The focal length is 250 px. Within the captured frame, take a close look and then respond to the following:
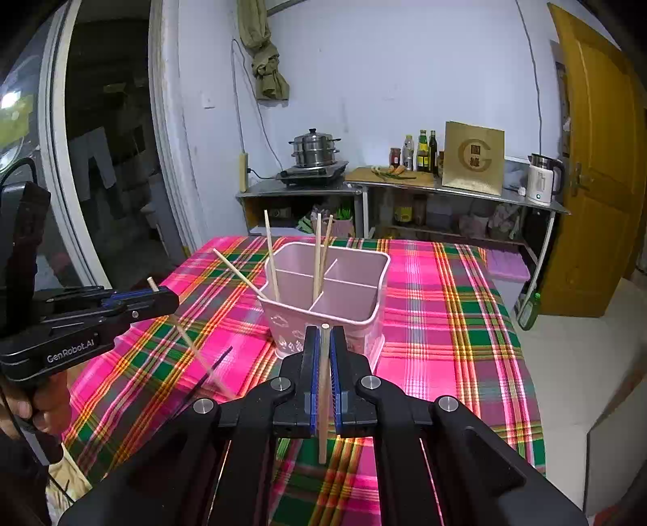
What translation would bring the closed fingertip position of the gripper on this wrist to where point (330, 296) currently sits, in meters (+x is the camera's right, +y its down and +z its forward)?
(0.009, -0.006, 0.174)

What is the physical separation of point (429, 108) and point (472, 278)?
4.105ft

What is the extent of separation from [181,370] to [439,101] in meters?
1.674

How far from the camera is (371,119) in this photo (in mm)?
1317

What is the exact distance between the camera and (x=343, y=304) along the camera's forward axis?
300 mm

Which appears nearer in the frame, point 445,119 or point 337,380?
point 337,380

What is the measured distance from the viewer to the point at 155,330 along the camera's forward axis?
41.2cm

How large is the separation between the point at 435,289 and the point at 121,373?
615 mm

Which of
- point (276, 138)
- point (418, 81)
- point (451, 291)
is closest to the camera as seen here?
point (451, 291)

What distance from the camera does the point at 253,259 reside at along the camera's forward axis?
2.021ft

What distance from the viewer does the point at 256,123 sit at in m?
1.357

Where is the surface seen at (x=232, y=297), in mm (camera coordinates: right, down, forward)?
(-182, 53, 484)

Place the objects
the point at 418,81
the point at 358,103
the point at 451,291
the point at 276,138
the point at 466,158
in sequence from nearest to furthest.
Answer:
the point at 451,291
the point at 466,158
the point at 418,81
the point at 358,103
the point at 276,138

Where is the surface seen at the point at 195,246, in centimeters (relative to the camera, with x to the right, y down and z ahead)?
(-71.4, -14.1, 127.0)

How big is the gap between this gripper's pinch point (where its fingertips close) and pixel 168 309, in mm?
117

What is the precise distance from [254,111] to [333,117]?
509mm

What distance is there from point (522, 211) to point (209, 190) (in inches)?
71.59

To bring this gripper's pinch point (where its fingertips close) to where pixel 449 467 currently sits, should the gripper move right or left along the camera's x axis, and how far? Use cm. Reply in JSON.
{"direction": "right", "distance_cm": 3.1}

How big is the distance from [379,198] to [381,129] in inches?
17.62

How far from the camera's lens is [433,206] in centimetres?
134.9

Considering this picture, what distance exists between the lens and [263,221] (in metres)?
1.557

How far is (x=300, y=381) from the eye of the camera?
0.258ft

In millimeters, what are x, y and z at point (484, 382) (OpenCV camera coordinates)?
(218, 148, 258)

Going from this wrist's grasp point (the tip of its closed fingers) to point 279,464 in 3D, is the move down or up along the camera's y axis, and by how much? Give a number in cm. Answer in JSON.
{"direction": "down", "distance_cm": 17.7}

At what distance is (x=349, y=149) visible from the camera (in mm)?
1473

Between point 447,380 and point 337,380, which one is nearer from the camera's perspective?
point 337,380

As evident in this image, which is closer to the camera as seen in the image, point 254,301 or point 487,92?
point 254,301
